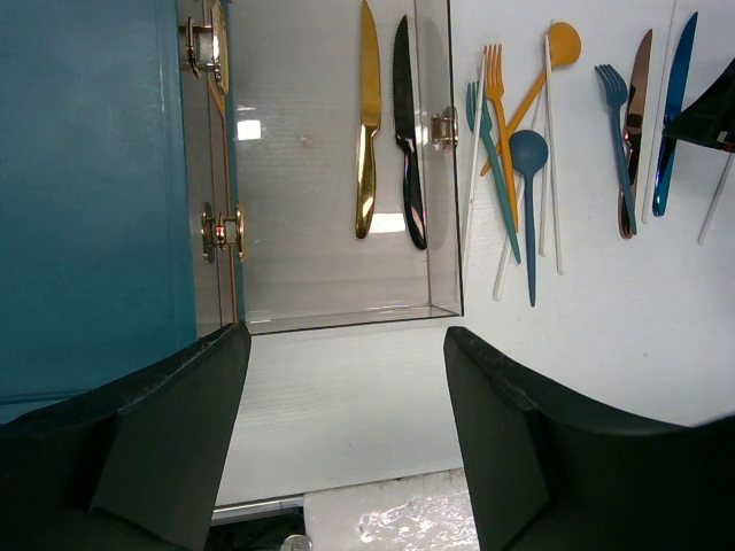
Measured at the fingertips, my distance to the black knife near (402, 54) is 35.4 centimetres.
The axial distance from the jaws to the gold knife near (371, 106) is 30.5 centimetres.
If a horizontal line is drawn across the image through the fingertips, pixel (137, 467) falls below it.
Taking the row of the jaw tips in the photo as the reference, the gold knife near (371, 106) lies above it.
